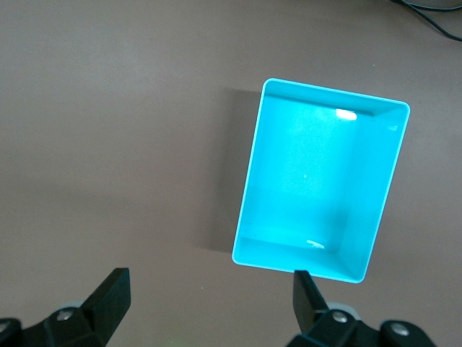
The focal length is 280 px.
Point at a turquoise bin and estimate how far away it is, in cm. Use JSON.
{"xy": [326, 146], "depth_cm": 55.8}
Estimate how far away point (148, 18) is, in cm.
52.2
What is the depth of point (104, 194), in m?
0.580
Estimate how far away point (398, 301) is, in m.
0.611
